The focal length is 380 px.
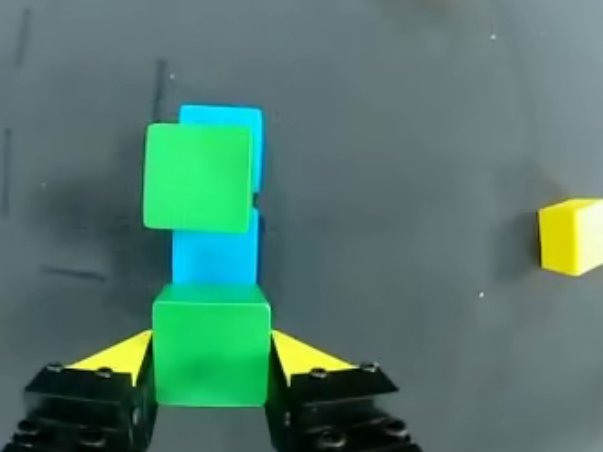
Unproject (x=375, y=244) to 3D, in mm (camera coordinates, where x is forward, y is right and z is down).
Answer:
(166, 33, 8)

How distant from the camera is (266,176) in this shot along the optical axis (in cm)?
16.0

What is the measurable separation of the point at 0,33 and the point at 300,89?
17.0 cm

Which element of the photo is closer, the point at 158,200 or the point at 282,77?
the point at 158,200

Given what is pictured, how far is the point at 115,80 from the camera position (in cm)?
15.1

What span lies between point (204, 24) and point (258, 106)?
4.8 centimetres

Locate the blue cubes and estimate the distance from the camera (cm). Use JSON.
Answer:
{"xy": [215, 256], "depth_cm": 13.2}

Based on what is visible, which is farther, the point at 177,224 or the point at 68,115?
the point at 68,115

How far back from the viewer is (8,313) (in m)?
0.151

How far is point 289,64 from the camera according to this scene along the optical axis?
0.159 meters

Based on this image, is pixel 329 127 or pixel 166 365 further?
pixel 329 127

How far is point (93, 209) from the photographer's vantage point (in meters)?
0.154

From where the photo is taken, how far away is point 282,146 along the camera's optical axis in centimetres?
16.0

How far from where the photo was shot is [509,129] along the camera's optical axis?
0.171 meters

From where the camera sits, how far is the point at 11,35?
0.143m

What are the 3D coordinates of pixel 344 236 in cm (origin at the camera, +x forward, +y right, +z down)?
(16.5, 1.9, 0.5)

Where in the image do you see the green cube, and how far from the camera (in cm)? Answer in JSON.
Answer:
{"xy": [200, 175], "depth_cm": 10.0}

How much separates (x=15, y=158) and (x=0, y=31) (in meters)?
0.079

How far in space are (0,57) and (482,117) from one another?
25.4cm
